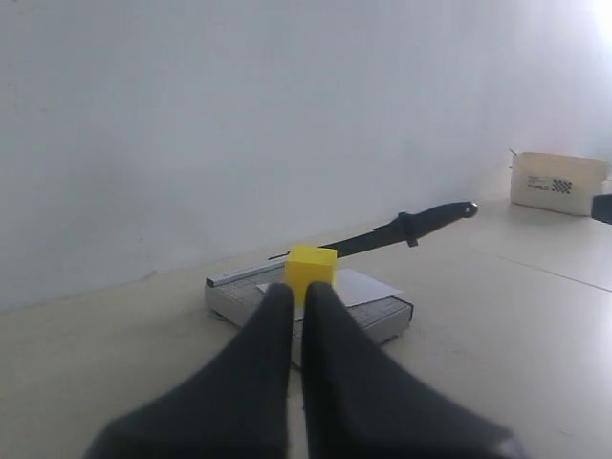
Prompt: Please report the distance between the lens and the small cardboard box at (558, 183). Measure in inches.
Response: 50.6 in

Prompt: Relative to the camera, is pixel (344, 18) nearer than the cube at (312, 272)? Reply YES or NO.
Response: NO

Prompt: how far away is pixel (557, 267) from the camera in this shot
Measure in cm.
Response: 88.2 cm

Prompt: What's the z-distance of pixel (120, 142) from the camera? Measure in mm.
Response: 672 mm

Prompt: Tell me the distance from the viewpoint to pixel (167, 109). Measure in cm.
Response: 70.5 cm

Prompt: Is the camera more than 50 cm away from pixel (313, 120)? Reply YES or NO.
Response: YES

